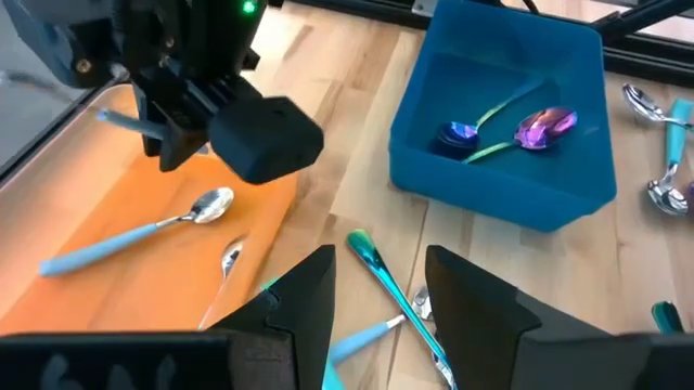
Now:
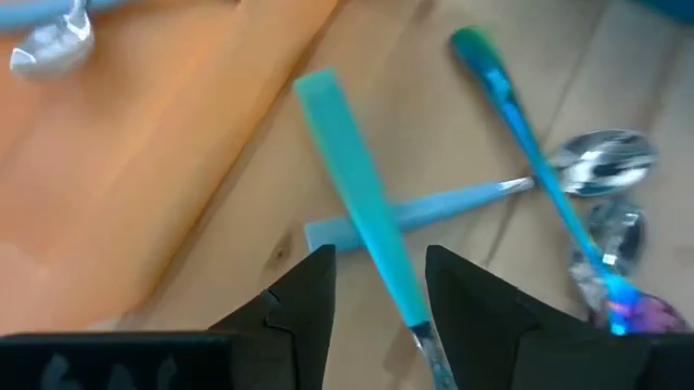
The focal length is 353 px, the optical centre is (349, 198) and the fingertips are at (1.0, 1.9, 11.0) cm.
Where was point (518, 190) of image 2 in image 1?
[399, 322]
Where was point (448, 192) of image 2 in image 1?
[357, 333]
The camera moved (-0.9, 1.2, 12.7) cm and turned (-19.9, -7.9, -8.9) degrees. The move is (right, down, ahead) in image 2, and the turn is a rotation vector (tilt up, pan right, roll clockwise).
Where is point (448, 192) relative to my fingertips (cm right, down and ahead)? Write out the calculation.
Match in image 1: (357, 333)
Lens distortion: small
Without the rotation = (357, 333) rotated by (19.9, 7.9, 8.9) degrees = (394, 209)
Shift in x = 394 − 448 = -54 px
Pixels from centre = 394 − 349 = 45 px
Depth = (focal length × move right − pixels from centre × move ahead) ÷ shift = (353 × (-0.9) − 45 × 12.7) ÷ (-54) = (-317.7 − 571.5) ÷ (-54) = -889.2 ÷ (-54) = 16.5 cm
Right of the camera = (x − centre x) × depth ÷ focal length = (448 − 349) × 16.5 ÷ 353 = 4.6 cm
Down from the camera = (y − centre y) × depth ÷ focal length = (192 − 198) × 16.5 ÷ 353 = -0.3 cm
Offset = (right, down, depth) − fingertips = (4.6, -0.3, 16.5) − (1.0, 1.9, 11.0) = (3.6, -2.2, 5.5) cm
Would the fingertips close on that exact spot? no
